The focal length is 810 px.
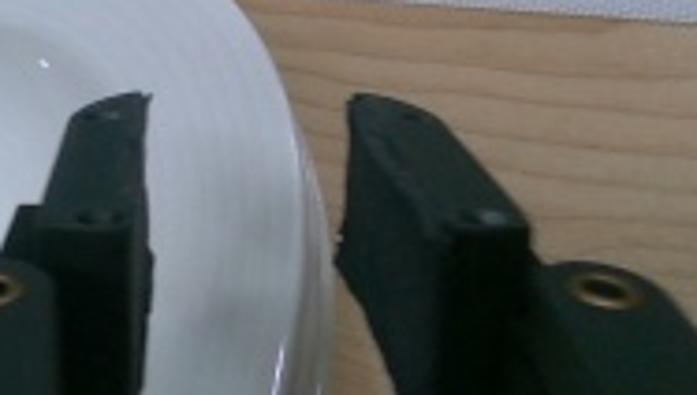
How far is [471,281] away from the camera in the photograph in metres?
0.078

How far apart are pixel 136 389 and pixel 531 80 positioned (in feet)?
0.456

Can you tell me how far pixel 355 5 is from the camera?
22.1 centimetres

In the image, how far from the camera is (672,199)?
17.5 centimetres

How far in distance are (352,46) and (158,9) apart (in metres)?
0.068

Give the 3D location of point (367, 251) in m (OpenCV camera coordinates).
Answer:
(0.002, 0.006, 0.095)

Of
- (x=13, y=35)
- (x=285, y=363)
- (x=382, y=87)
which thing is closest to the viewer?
(x=285, y=363)

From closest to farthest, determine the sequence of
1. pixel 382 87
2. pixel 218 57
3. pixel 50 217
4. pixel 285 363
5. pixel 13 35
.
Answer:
pixel 50 217
pixel 285 363
pixel 218 57
pixel 13 35
pixel 382 87

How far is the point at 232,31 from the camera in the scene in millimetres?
146

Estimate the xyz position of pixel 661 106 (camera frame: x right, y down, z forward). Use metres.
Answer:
(0.065, -0.020, 0.188)

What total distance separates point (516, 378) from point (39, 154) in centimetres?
13.0

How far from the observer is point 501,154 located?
7.36 inches

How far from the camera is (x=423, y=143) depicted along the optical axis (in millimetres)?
93

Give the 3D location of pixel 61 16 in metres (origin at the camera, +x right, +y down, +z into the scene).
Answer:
(-0.062, -0.039, 0.166)

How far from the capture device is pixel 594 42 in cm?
20.1

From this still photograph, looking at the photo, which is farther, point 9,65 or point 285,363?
point 9,65

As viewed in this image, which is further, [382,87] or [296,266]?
[382,87]

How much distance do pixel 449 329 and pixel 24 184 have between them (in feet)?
0.416

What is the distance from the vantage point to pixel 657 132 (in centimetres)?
18.5

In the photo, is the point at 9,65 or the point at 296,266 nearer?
the point at 296,266

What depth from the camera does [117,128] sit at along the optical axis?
9.0 centimetres

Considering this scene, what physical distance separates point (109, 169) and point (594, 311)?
0.152 ft
